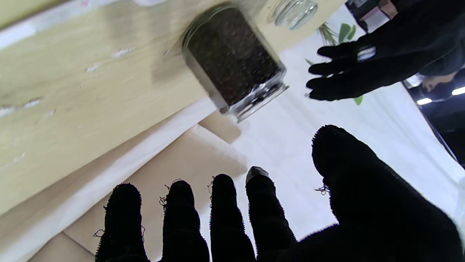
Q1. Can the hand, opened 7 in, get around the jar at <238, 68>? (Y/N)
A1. Y

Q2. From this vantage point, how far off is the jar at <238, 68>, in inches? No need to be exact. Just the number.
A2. 10

